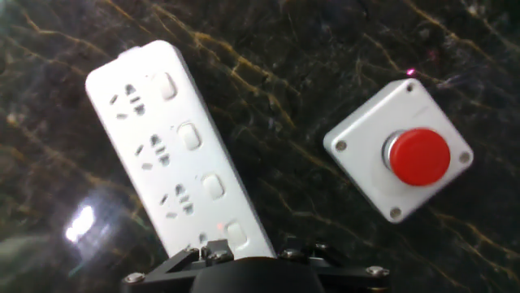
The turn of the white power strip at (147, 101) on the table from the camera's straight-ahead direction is 25°.
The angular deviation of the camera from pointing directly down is 5°.
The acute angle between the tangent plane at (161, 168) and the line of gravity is 89°.
